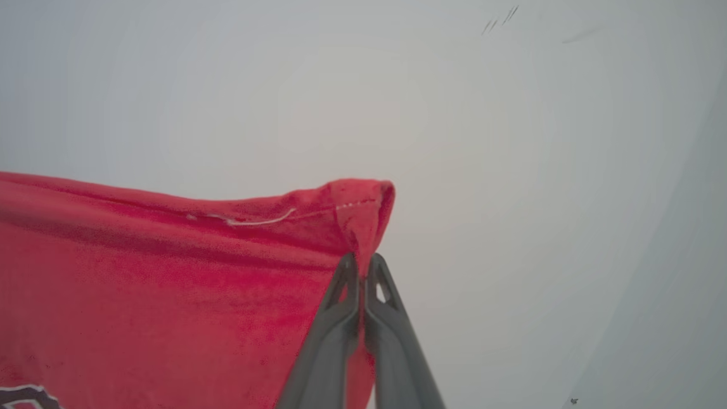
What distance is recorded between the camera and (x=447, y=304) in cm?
45.3

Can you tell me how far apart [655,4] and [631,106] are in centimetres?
10.1

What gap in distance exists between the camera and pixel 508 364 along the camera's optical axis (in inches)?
17.39

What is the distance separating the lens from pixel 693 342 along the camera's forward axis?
0.357 m

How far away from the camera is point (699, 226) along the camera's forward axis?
1.105ft

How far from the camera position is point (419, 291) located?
1.517 ft

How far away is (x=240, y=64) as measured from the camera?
1.545 ft

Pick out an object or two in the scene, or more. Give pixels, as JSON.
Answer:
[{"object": "garment", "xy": [143, 285]}]

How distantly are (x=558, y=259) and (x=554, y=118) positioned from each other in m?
0.174

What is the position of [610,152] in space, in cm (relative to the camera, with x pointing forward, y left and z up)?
(35.5, -28.0, 5.9)

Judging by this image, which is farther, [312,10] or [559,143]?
[312,10]

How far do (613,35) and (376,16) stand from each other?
272 millimetres

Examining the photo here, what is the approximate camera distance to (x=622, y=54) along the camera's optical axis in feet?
1.105

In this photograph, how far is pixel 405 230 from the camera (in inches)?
17.92

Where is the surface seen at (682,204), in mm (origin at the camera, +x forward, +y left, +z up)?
(339, -358, 1)

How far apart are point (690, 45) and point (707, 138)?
97 mm

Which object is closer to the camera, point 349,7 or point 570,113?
point 570,113

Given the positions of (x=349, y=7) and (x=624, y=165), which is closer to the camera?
(x=624, y=165)
